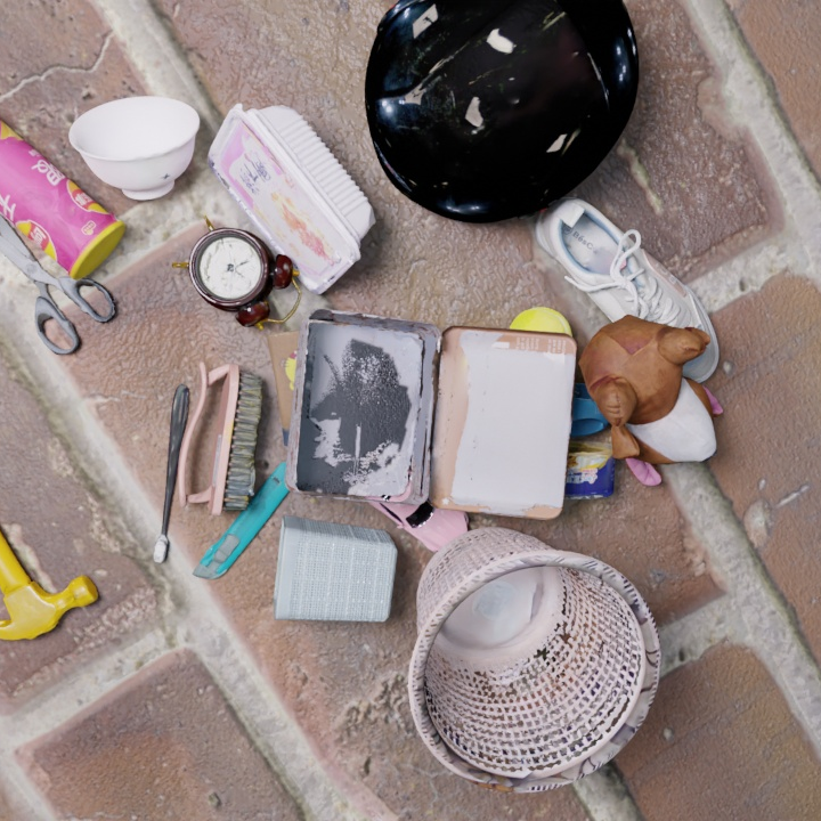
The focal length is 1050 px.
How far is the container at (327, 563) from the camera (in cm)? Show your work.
Opposite edges: (276, 569), (395, 569)
True size ≈ 11.8 cm
Size in the image = 395 − 276 = 119 px
Depth = focal length × true size / size in the image = 1050 × 11.8 / 119 = 104.1 cm
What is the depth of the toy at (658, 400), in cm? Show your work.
Opposite edges: (648, 320), (648, 485)
True size ≈ 15.8 cm
Size in the image = 485 − 320 = 165 px
Depth = focal length × true size / size in the image = 1050 × 15.8 / 165 = 100.5 cm
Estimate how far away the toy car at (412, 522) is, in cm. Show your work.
Opposite edges: (368, 501), (465, 532)
True size ≈ 10.2 cm
Size in the image = √((465 − 368)² + (532 − 501)²) = 102 px
Depth = focal length × true size / size in the image = 1050 × 10.2 / 102 = 105.0 cm
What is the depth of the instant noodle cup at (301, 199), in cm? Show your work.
Opposite edges: (231, 109), (353, 265)
True size ≈ 18.6 cm
Size in the image = √((353 − 231)² + (265 − 109)²) = 198 px
Depth = focal length × true size / size in the image = 1050 × 18.6 / 198 = 98.6 cm
